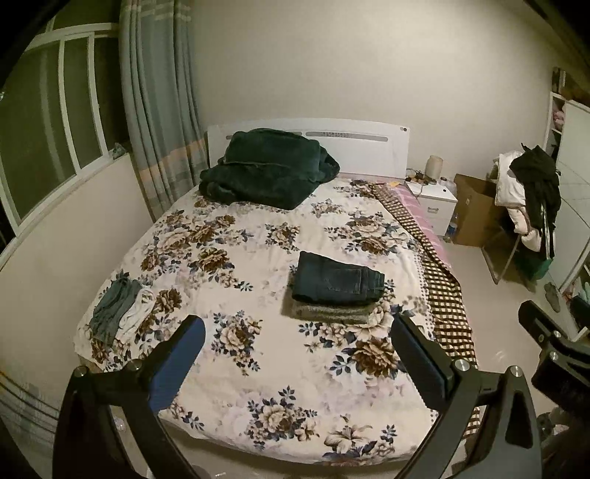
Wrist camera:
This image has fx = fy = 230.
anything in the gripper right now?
no, it's empty

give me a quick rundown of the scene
It's a bedroom with a large bed covered in a cream floral spread, with a dark green blanket near the headboard, folded clothes in the middle and loose clothes on the left edge. A window and curtain are on the left, and a white nightstand, a brown box and a pile of clothes are on the right. Dark gripper fingers show in the foreground.

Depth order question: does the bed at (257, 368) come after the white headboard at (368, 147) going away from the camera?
No.

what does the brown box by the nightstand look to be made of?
It looks like cardboard.

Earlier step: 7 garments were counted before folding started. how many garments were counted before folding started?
7 garments were counted.

